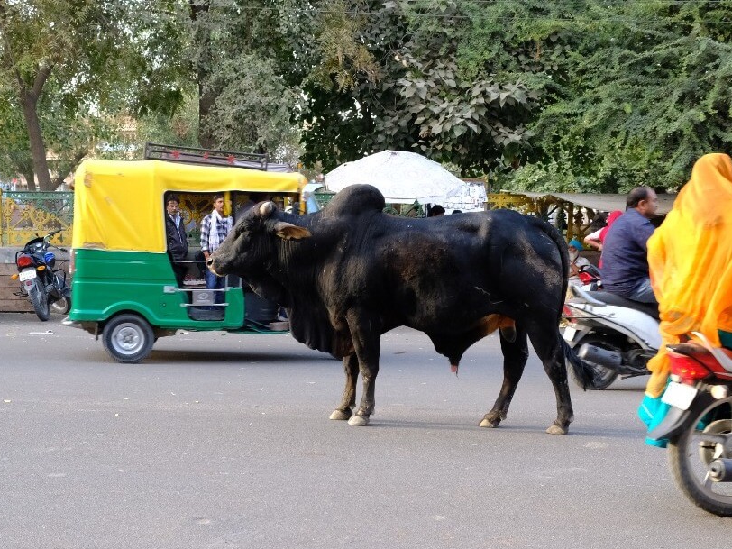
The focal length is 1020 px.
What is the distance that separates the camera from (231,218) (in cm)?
1113

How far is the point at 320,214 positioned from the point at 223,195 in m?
3.56

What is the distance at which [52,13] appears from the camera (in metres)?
16.9

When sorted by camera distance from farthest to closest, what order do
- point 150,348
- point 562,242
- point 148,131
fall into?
point 148,131 > point 150,348 > point 562,242

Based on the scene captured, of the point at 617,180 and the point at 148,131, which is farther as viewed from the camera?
the point at 148,131

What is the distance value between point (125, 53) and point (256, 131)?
2.88m

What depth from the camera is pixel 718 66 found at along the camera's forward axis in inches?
653

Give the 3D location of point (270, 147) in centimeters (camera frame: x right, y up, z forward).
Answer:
(-167, 223, 1783)

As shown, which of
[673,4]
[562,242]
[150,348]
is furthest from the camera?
[673,4]

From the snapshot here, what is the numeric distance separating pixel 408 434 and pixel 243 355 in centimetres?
443

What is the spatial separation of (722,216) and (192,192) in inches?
251

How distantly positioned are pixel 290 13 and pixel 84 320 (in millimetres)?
9160

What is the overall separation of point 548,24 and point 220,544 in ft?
48.3

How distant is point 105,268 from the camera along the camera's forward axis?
10.2 meters

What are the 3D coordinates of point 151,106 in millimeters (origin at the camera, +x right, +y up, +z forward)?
(-4174, 3268, 19827)

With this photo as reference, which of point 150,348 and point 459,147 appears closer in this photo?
point 150,348

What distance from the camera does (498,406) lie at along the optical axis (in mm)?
7305

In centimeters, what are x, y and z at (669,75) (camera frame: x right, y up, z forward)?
(512, 336, 1723)

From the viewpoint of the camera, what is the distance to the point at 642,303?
871cm

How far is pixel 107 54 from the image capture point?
59.8ft

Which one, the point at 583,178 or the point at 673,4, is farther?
the point at 583,178

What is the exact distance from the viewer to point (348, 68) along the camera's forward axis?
18.5 metres

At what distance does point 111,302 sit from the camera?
10206 mm
